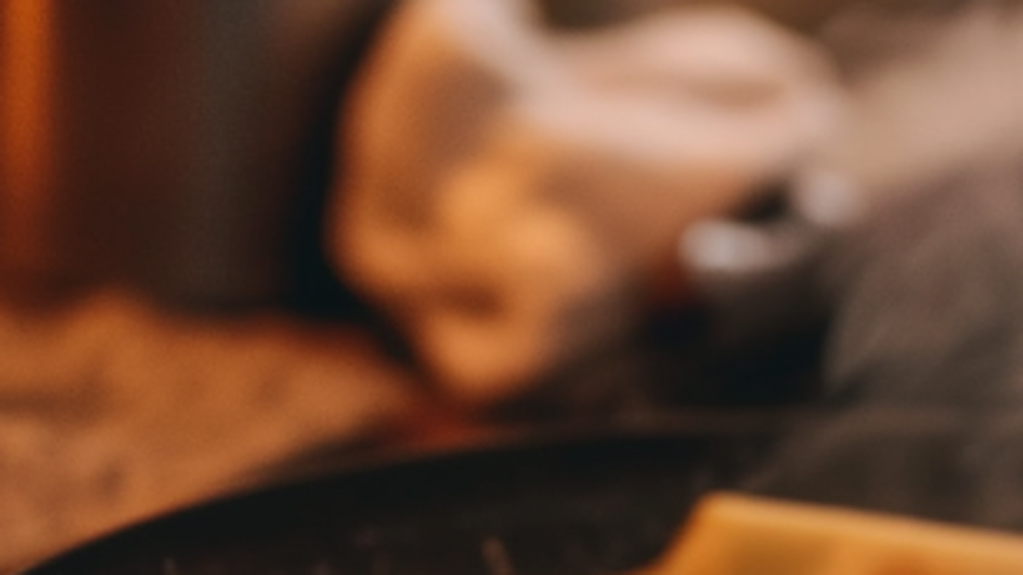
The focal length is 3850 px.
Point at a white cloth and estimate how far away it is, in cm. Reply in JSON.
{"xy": [549, 167], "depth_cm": 72.4}
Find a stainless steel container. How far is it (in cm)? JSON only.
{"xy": [177, 11], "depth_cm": 71.8}
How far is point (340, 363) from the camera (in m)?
0.748
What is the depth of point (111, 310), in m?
0.747
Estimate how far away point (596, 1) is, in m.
0.830
